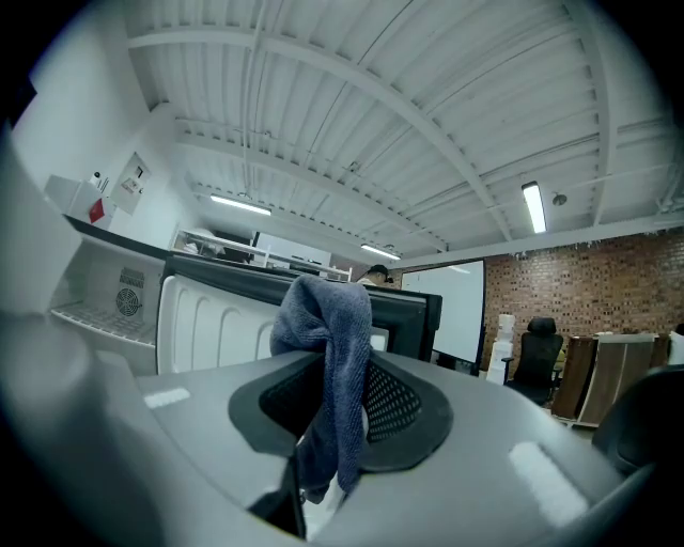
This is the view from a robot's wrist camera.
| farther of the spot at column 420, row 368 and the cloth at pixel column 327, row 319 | The cloth at pixel column 327, row 319 |
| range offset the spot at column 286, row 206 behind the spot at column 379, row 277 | 5 ft |
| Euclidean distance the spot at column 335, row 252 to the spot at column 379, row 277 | 9 ft |
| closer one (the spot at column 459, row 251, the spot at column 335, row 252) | The spot at column 459, row 251 |
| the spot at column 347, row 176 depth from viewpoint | 7 ft |
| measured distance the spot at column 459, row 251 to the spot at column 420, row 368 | 13 ft |
